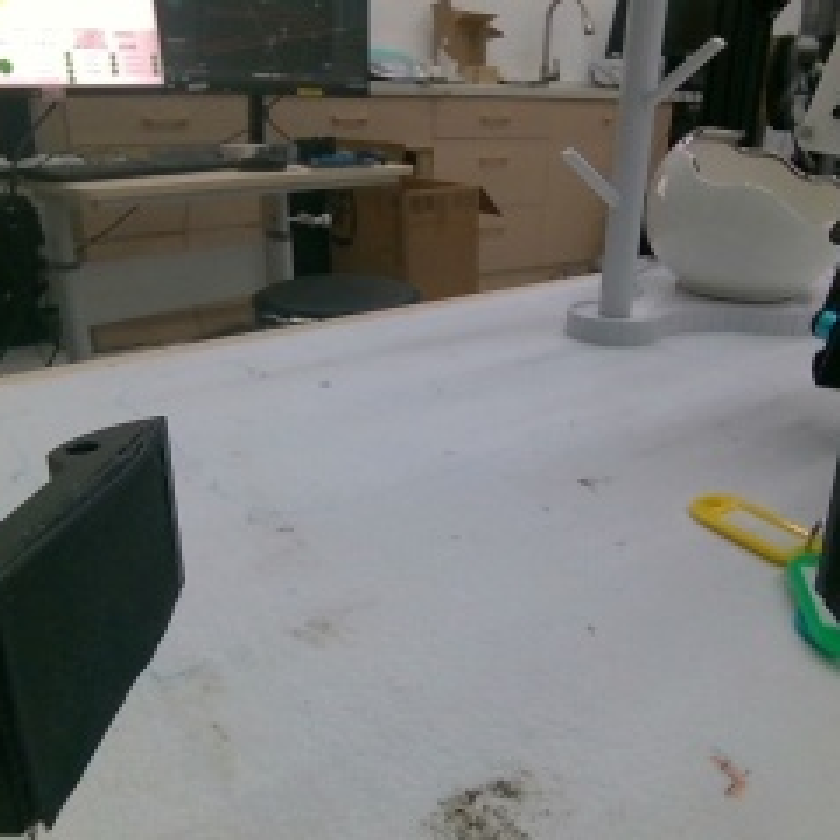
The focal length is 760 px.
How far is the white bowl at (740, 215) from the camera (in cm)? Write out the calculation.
True size ≈ 10.3 cm
Opposite edges: (711, 296), (774, 156)
Apparent size = sqrt((774 - 711)^2 + (296 - 156)^2) = 154 px
Distance = focal length * true size / apparent size = 760 * 10.3 / 154 = 50.8 cm
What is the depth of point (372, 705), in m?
0.185
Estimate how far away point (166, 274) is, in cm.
185.9
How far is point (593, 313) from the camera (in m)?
0.493
